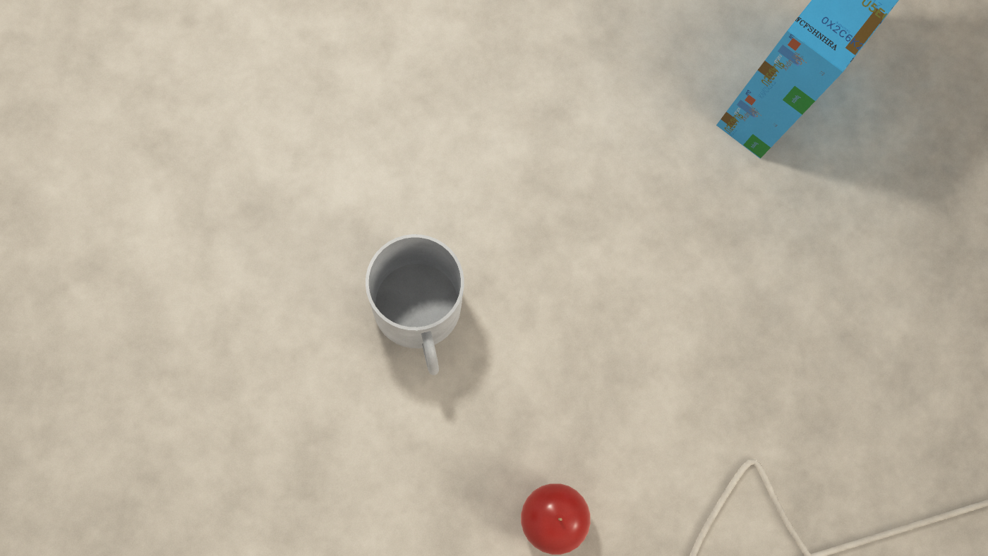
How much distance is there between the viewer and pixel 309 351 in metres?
1.034

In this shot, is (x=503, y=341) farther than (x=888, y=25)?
No

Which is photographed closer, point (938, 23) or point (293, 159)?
point (293, 159)

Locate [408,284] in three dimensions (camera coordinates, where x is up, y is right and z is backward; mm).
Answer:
(-7, -88, -1051)

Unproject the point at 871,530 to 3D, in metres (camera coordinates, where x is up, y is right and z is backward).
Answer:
(-0.257, 0.384, -1.028)

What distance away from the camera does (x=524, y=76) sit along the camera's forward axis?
111.3 centimetres

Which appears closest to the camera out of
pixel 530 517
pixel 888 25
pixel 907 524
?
pixel 530 517

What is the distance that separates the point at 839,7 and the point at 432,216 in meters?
0.447

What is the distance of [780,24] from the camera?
1.144 metres

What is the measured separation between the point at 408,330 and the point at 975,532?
61.8 cm

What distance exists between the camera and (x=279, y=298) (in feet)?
3.427

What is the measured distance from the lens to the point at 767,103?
3.300 feet

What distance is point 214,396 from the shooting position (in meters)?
1.019

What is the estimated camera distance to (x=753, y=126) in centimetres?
106.1

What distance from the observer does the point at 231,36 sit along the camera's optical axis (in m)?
1.103

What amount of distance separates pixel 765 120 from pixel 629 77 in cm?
16.5

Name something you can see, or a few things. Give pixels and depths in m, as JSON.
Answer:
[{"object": "mug", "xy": [416, 293], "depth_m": 1.050}]

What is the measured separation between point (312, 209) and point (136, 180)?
187 millimetres
